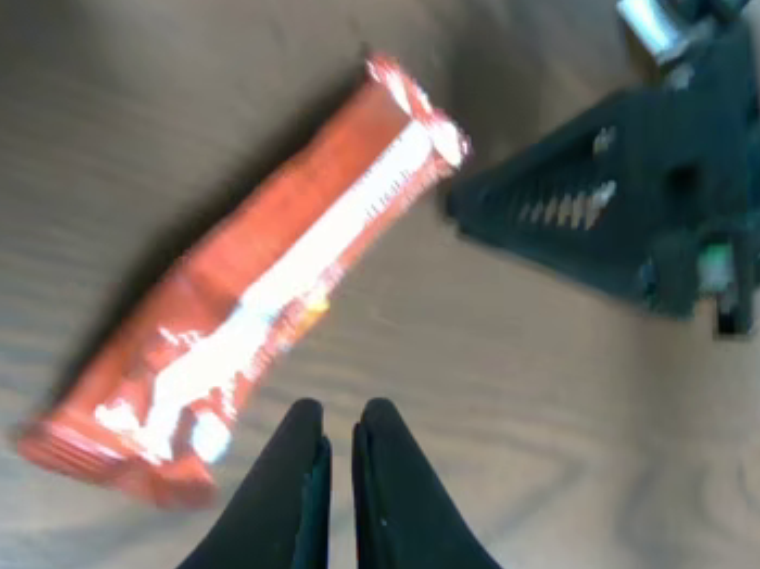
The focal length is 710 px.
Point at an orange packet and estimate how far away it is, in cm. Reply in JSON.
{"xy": [135, 435], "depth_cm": 18.5}
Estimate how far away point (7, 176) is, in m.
0.182
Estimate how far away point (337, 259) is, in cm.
23.1
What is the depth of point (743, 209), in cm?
18.9
